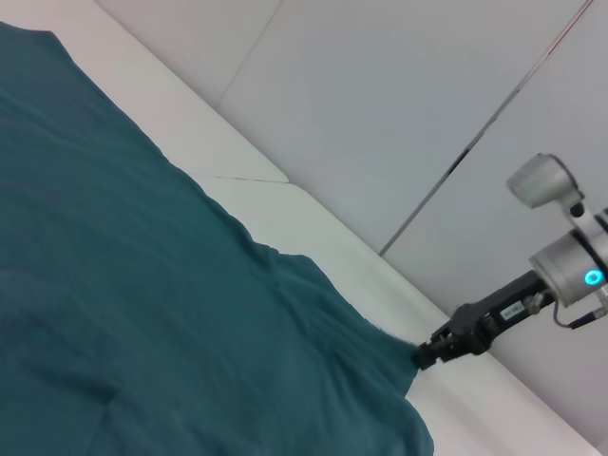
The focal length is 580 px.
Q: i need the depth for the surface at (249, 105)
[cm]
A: 95.7 cm.
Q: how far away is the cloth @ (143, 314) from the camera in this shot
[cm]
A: 39.8 cm.
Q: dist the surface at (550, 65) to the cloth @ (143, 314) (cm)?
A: 61.8 cm.
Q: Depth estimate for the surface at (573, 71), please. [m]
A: 0.739 m.
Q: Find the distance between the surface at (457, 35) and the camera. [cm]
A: 80.0 cm.
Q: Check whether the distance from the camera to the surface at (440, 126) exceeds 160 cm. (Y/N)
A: N.
